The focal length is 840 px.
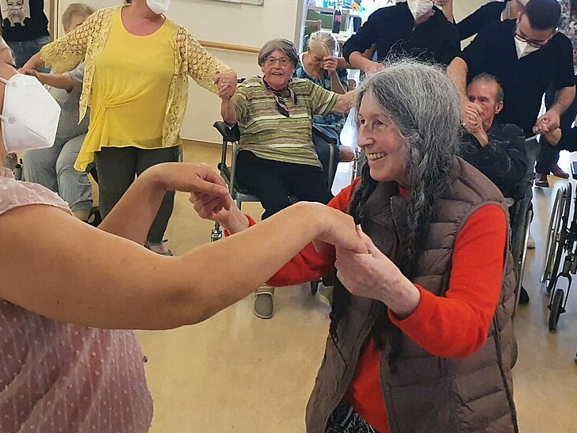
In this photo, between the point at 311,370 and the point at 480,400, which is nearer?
the point at 480,400

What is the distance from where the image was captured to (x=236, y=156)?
4.06m

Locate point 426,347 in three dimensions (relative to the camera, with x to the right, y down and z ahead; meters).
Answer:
(0.24, 0.23, 1.47)

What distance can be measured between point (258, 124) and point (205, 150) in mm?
2340

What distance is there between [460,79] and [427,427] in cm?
228

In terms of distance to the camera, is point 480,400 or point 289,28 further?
point 289,28

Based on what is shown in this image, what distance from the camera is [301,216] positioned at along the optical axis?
44.6 inches

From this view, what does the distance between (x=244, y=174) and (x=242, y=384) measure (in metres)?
1.19

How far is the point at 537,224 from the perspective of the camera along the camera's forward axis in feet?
17.7

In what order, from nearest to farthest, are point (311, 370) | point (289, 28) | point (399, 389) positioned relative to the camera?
point (399, 389) < point (311, 370) < point (289, 28)

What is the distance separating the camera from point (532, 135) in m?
3.79

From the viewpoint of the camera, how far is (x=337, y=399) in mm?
1749

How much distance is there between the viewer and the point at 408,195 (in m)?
1.67

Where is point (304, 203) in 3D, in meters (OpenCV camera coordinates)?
(0.02, -0.02, 1.21)

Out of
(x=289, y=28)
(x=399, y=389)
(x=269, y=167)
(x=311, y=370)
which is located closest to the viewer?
(x=399, y=389)

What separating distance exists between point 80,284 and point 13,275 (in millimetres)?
91

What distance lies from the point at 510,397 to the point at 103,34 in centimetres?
269

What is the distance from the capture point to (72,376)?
1.21m

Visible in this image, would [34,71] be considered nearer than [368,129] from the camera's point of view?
No

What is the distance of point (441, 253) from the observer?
162cm

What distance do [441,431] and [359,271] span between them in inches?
17.9

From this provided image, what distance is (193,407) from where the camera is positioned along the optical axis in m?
3.05

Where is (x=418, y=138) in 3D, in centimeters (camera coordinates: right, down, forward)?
(26, -16, 165)
